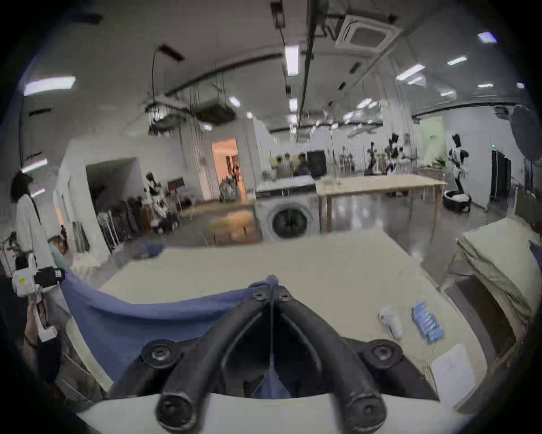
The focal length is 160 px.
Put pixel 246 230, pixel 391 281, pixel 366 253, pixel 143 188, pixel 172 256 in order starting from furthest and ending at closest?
1. pixel 143 188
2. pixel 246 230
3. pixel 172 256
4. pixel 366 253
5. pixel 391 281

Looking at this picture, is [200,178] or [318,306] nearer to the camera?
[318,306]

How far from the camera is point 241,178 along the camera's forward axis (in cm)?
665.3

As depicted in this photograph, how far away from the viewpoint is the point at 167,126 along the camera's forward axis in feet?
15.22

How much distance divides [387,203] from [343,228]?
1.74 metres

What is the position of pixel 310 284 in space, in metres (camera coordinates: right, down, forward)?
(0.181, 0.305, 0.669)

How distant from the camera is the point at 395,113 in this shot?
4.07 meters

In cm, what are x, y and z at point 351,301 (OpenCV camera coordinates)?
(31.9, 33.0, 52.6)

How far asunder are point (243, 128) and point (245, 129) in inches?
3.98

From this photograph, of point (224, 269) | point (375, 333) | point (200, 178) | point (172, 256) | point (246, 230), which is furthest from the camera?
point (200, 178)

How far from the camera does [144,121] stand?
413.6 cm

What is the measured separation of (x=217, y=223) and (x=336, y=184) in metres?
1.63

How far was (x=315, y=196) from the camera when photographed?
148.8 centimetres

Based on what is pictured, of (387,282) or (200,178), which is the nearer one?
(387,282)

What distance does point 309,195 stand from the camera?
58.77 inches

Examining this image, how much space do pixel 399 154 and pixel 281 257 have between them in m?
4.10

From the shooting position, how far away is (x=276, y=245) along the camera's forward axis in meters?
1.08

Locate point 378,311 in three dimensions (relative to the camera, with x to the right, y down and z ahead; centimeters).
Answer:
(39.4, 34.6, 43.7)

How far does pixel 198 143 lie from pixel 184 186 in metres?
1.96

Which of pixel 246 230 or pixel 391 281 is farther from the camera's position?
pixel 246 230

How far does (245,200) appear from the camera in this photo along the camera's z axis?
176.4 centimetres

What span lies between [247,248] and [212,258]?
0.26m

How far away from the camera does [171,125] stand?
15.554 ft
